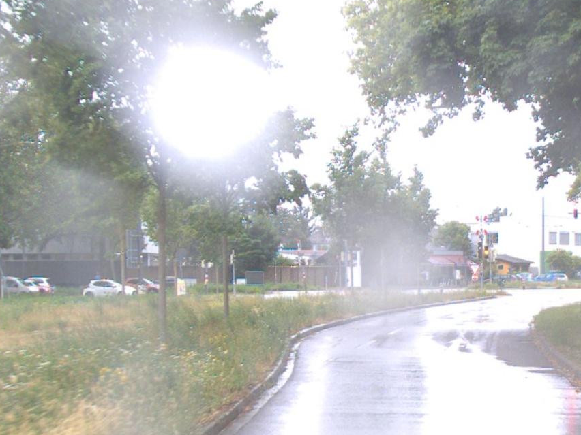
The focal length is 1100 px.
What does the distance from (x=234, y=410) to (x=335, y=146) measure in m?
31.7

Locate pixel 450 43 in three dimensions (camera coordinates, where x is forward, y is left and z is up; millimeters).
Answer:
(21466, -3122, 3243)

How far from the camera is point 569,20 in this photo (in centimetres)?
1965

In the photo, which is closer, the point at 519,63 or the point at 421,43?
the point at 519,63

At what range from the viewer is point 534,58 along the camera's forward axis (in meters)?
19.5

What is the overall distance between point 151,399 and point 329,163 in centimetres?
3412

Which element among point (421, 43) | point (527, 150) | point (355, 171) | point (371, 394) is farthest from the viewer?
point (355, 171)

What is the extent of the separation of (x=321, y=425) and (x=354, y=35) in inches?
839

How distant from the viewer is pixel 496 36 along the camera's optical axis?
20040 mm

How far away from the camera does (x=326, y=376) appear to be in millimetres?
17077

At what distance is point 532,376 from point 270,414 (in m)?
6.29

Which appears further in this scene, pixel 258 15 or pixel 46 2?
pixel 258 15

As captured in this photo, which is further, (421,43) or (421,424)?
(421,43)

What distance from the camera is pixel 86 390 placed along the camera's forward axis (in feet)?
33.7

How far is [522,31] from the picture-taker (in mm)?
21907

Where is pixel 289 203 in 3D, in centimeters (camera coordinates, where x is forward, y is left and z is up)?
(2394, 1, 30)

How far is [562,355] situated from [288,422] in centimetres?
1066

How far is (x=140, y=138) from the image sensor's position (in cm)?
1654

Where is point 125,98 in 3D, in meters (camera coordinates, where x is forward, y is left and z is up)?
(16.00, 2.33, 1.61)

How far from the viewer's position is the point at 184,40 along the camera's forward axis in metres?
16.3

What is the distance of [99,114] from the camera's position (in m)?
17.1

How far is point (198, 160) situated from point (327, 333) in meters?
11.0

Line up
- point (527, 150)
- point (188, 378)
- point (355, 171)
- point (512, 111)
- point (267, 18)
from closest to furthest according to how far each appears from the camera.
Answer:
1. point (188, 378)
2. point (267, 18)
3. point (512, 111)
4. point (527, 150)
5. point (355, 171)
